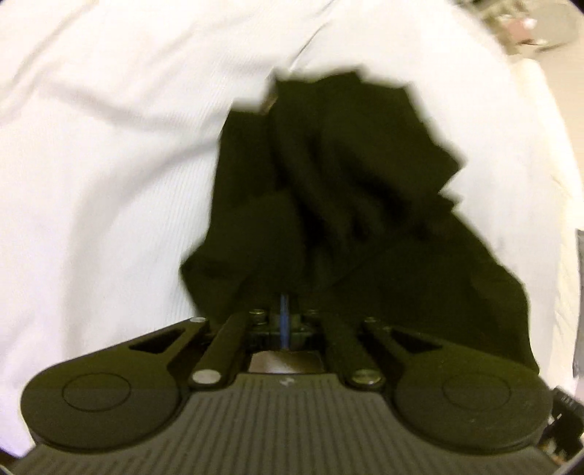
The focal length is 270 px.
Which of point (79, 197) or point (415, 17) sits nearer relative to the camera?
point (79, 197)

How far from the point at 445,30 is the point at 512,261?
0.477 meters

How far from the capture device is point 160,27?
0.230 meters

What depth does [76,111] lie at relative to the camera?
7.39 inches

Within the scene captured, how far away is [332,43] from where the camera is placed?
30.6 centimetres

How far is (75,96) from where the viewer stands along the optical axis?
187 millimetres

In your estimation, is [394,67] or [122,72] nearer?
[122,72]

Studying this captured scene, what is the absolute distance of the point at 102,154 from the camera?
7.58 inches

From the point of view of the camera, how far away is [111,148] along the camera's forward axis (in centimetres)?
19.8

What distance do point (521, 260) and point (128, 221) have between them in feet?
2.100

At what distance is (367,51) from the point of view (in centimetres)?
30.4

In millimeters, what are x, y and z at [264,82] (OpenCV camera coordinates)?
(-25, -173, 271)

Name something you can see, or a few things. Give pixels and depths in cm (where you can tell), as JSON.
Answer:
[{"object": "white bedsheet", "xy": [109, 146], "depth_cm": 19.7}, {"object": "black garment", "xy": [328, 190]}]

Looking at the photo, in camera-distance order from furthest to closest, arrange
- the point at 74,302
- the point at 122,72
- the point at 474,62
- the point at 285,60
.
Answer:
1. the point at 474,62
2. the point at 285,60
3. the point at 122,72
4. the point at 74,302

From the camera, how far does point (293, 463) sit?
0.126ft

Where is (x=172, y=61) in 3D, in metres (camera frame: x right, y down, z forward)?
(-0.123, -0.191, 0.235)

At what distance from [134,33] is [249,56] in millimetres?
148

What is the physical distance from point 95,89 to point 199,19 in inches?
6.22
